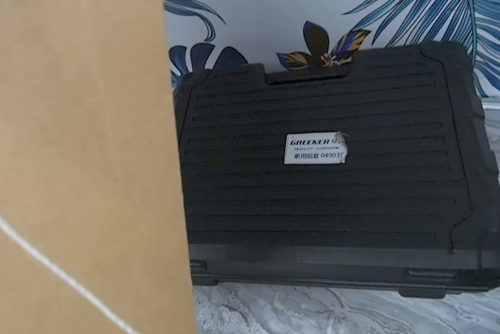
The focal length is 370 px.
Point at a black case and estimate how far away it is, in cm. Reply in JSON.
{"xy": [398, 219], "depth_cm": 35.8}
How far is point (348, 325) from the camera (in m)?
0.394
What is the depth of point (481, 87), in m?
0.501
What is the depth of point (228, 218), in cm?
40.7
